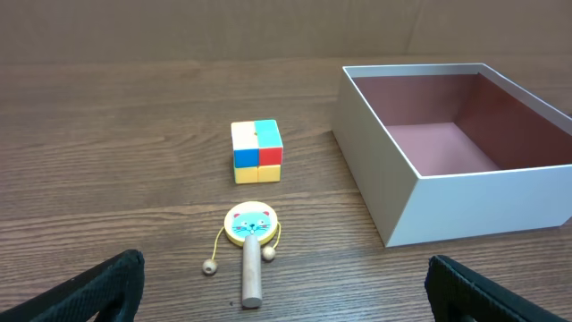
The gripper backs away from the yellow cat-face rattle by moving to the right.
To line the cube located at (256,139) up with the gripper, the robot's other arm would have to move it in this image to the right.
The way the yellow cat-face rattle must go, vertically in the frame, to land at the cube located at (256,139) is up.
